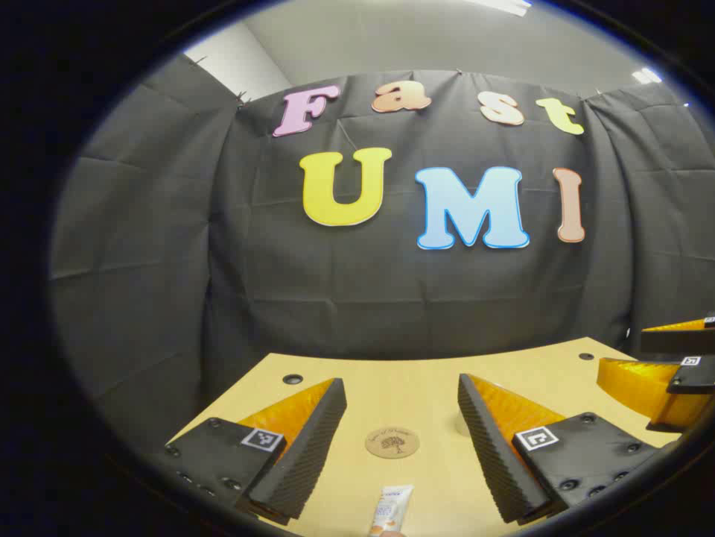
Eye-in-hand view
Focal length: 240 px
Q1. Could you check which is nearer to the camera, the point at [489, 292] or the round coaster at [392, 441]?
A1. That's the round coaster at [392, 441].

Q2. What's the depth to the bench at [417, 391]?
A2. The bench at [417, 391] sits about 49.3 centimetres away.

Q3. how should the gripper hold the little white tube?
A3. gently, without squeezing it hard

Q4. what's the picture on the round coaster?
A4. it has a dark tree printed on it.

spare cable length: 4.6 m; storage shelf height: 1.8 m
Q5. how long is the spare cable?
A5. 4.6 m

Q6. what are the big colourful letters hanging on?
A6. a black curtain

